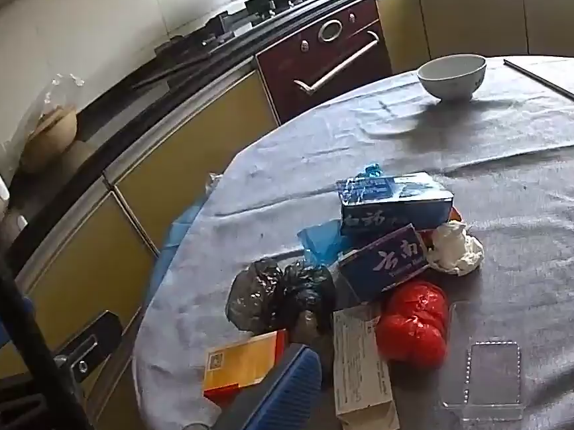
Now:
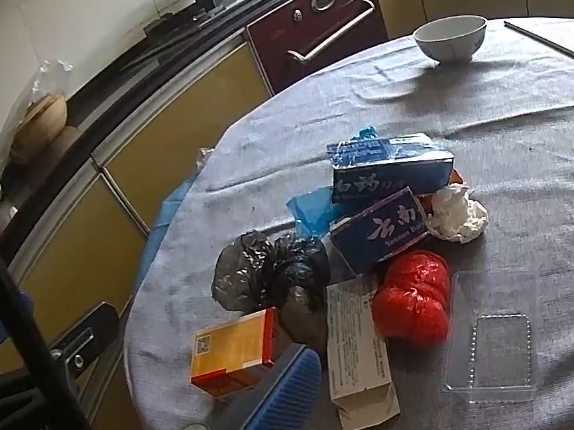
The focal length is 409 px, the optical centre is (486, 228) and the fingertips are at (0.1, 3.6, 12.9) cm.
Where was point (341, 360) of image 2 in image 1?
[346, 379]
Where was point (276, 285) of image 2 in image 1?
[285, 309]
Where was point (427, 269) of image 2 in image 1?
[427, 299]
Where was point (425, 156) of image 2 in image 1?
[427, 195]
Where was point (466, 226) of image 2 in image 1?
[464, 260]
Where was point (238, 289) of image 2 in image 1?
[251, 311]
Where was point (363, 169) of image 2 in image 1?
[370, 206]
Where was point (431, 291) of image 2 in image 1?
[431, 319]
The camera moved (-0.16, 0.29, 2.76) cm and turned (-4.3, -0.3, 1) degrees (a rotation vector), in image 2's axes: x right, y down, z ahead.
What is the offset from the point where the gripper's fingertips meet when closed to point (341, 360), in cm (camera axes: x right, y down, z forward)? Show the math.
Match in image 1: (346, 379)
Lens distortion: too large to triangulate
Depth by eye: about 25.6 cm
Right of the camera: about -9.8 cm
Down from the camera: about 9.0 cm
Offset = (right, down, depth) - fingertips = (-9.8, 9.0, 25.6) - (0.1, 3.6, 12.9) = (-9.9, 5.4, 12.7) cm
Between the fingers? no
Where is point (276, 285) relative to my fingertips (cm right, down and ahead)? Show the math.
Match in image 1: (285, 309)
Lens distortion: too large to triangulate
Depth by eye: about 27.0 cm
Right of the camera: about -15.5 cm
Down from the camera: about 4.2 cm
Offset = (right, down, depth) - fingertips = (-15.5, 4.2, 27.0) - (0.1, 3.6, 12.9) = (-15.6, 0.6, 14.1) cm
Between the fingers? no
